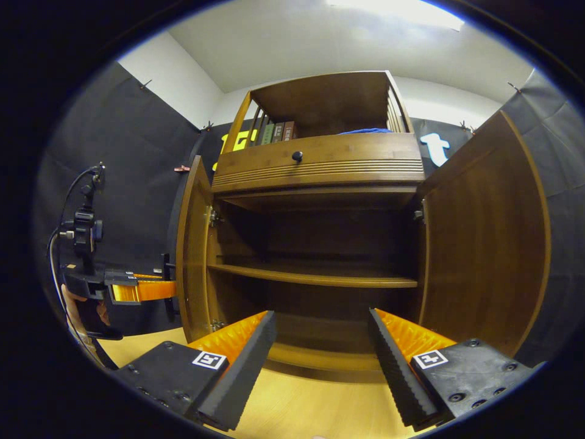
Estimate how far point <402, 327> lies from point <329, 145> in the physical scene. Answer: Roughly 46.2cm in a straight line.
Let me know the depth of point <247, 83>. Answer: 186.8cm or so.
Estimate how far from the lens point <329, 145> is. Answer: Point <329, 145> sits about 45.2cm away.
I need to know which of point <164, 214> and point <417, 230> is farther from the camera. Answer: Point <164, 214> is farther.
What's the z-distance of point <475, 252> from the camera? Answer: The camera is 15.6cm from point <475, 252>.
Estimate how far from the lens point <456, 324> is. Answer: About 16.0cm from the camera.
how far away is point <402, 327> from the camera in this shot Answer: Approximately 9.4cm.
How far is point <164, 214> to point <417, 230>? Answer: About 119.9cm.
